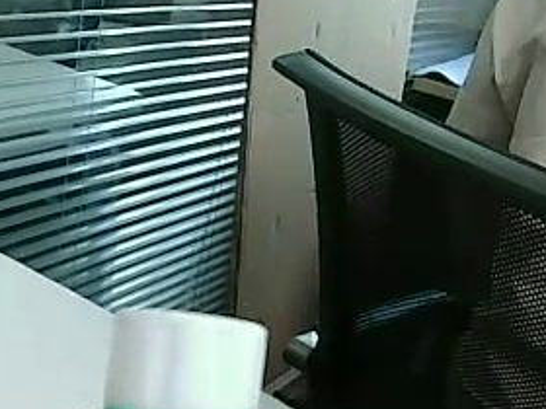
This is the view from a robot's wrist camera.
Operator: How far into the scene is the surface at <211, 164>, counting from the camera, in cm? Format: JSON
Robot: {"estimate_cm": 140.4}
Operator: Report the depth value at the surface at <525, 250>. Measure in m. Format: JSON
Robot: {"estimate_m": 0.566}
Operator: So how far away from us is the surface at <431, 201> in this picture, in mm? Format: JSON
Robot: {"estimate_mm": 607}
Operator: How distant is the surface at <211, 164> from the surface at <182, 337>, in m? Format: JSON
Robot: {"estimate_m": 1.287}
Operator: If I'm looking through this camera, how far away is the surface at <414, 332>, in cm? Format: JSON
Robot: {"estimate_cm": 65.8}
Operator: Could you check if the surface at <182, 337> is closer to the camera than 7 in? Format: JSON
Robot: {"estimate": true}
